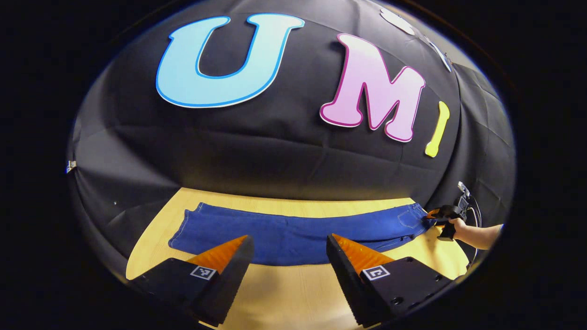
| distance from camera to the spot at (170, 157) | 341 millimeters. |
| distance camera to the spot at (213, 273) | 58 millimeters. |
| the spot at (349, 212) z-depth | 486 millimeters. |
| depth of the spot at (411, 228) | 378 millimeters. |
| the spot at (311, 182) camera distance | 459 millimeters. |
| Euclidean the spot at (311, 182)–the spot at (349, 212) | 197 millimeters. |
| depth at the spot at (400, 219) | 426 millimeters. |
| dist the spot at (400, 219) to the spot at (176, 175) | 822 millimeters. |
